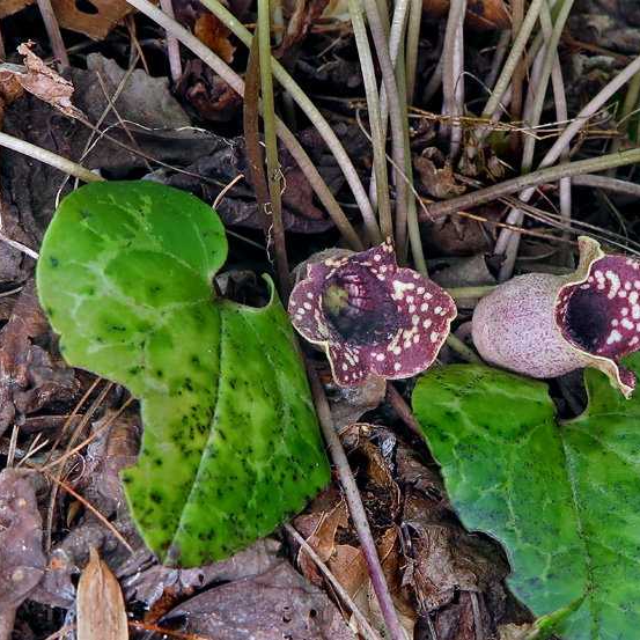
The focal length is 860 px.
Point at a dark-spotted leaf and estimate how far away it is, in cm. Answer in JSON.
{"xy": [183, 366], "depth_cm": 15.9}
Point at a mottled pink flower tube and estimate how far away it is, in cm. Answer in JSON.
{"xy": [574, 318], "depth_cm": 18.7}
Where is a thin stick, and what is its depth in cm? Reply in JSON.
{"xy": [586, 168], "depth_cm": 20.1}
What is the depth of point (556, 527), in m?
0.17
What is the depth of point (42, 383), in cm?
17.5
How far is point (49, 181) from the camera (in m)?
0.19
